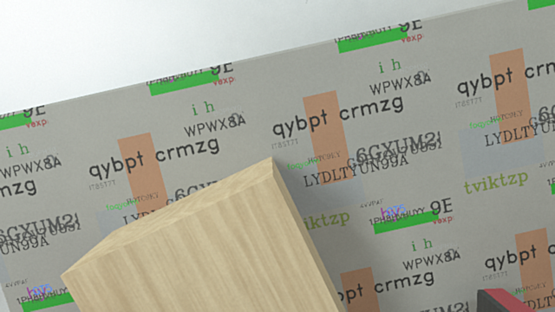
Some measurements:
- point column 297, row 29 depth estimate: 16.2 cm.
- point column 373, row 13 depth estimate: 16.2 cm.
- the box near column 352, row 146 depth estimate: 11.6 cm.
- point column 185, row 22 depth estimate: 16.1 cm.
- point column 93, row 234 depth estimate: 11.7 cm.
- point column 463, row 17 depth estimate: 11.1 cm.
